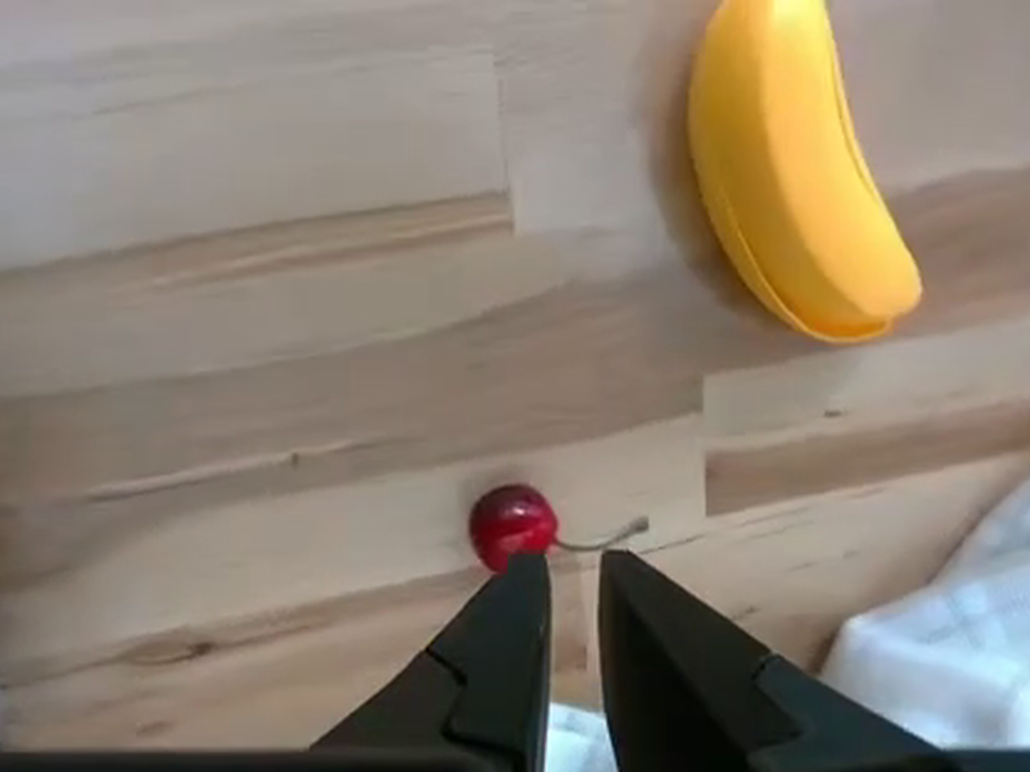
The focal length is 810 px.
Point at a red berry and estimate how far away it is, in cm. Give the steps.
Position in the image: (508, 525)
Edges: (470, 543), (551, 505)
Span in the image = √((551 - 470)² + (543 - 505)²) = 89 px
Actual span ≈ 2.4 cm
Distance from the camera = focal length · actual span / span in the image = 810 · 2.4 / 89 = 21.8 cm
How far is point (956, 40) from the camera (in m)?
0.204
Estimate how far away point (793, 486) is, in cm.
24.4
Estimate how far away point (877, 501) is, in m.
0.252
